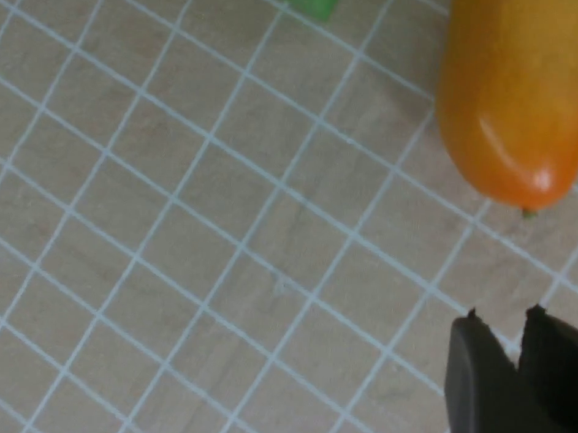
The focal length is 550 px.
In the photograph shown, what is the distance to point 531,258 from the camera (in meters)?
0.287

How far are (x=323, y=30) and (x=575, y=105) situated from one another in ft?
0.437

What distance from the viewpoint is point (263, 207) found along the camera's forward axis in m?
0.306

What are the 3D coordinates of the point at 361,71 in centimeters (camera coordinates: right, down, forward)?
(3.9, -7.8, 30.0)

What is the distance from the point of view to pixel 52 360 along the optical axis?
12.65 inches

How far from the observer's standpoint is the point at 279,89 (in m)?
0.306

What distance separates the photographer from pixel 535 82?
23.2 centimetres

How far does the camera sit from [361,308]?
0.298m

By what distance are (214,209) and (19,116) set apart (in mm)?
132

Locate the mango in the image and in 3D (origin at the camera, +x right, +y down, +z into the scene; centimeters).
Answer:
[516,98], at (9.4, -4.8, 23.2)

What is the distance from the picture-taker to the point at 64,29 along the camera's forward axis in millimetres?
325

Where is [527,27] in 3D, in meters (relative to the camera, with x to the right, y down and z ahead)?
(0.099, -0.079, 0.234)

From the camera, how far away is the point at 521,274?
0.944ft

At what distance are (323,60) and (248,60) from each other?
0.136ft

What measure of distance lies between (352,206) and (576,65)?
0.121m
